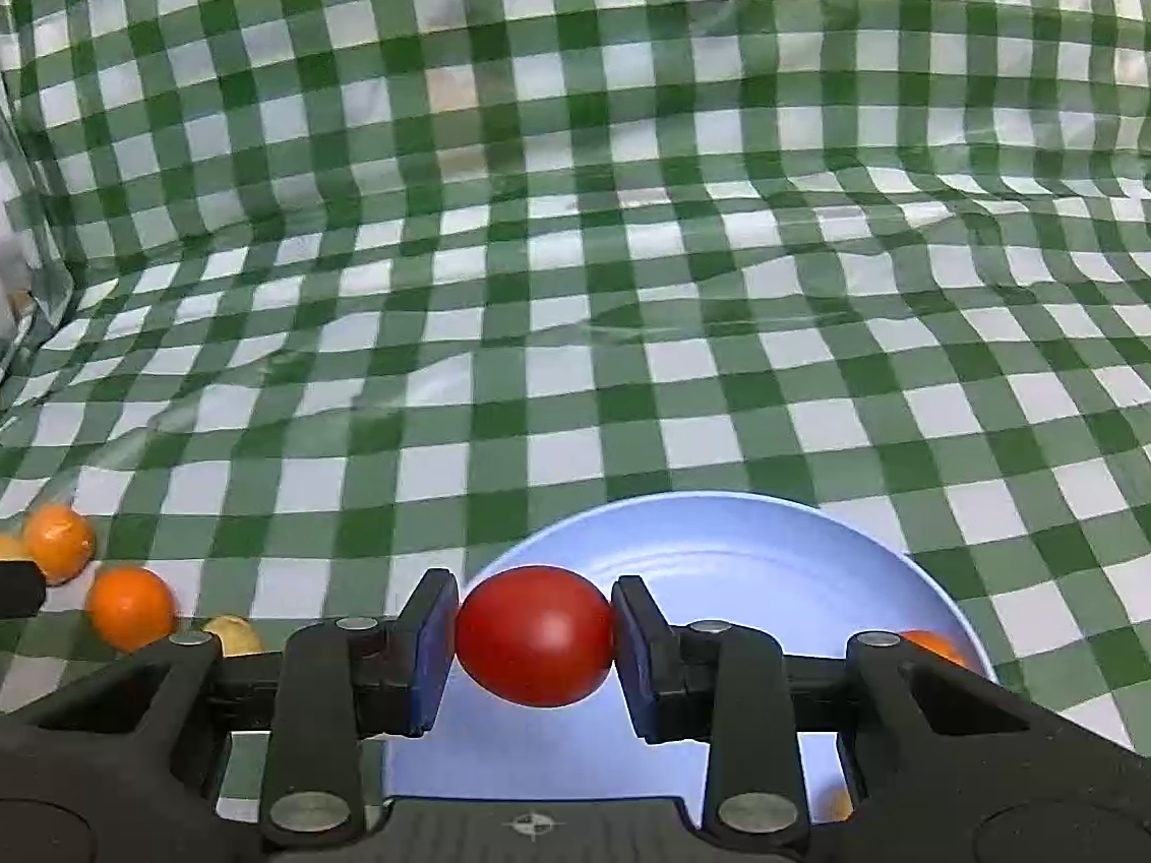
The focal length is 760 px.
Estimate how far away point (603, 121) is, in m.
0.509
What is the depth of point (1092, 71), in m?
0.445
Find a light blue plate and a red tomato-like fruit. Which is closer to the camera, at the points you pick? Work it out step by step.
Light blue plate: pixel (782, 568), depth ~ 27.5 cm
Red tomato-like fruit: pixel (533, 628), depth ~ 12.9 cm
Comparison: 12.9 < 27.5
Answer: red tomato-like fruit
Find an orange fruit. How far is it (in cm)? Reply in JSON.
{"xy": [132, 605], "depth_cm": 27.6}
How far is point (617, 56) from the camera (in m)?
0.484
